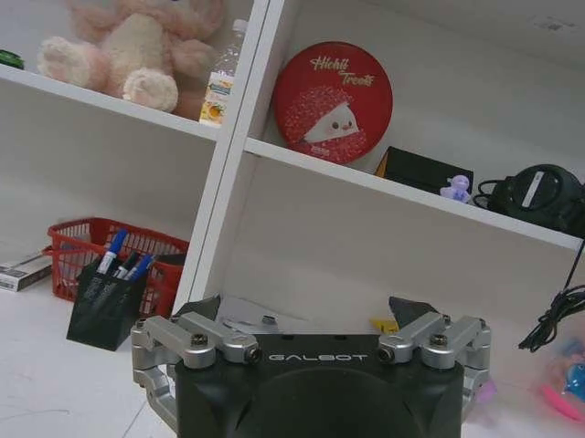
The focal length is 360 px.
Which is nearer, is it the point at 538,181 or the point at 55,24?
the point at 538,181

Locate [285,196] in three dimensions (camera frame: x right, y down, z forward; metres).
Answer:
(-0.006, -0.052, 0.748)

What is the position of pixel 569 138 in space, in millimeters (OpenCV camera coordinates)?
(574, -171, 724)

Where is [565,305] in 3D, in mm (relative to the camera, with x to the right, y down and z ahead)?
(383, 116, 490)

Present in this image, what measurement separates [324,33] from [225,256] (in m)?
0.47

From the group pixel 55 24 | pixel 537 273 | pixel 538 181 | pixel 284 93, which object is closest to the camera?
pixel 538 181

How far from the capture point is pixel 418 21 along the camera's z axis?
690 millimetres

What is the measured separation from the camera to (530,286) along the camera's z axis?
2.536ft

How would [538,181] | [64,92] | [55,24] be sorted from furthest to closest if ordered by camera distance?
[55,24], [538,181], [64,92]

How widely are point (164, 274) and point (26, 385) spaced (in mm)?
230

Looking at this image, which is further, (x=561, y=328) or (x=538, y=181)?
(x=561, y=328)

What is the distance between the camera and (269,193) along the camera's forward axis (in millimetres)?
747

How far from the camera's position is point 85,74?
52.6 centimetres

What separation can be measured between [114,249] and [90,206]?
0.840 ft

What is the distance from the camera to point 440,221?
75.3 centimetres

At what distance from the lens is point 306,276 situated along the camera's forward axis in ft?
2.54

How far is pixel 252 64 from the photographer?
480mm

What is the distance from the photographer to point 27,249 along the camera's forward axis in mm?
757

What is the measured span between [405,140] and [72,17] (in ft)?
2.11

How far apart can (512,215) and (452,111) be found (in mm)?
258

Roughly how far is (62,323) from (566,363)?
98.1 cm

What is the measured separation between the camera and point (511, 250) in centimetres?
76.2

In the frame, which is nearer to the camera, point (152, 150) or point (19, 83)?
point (19, 83)
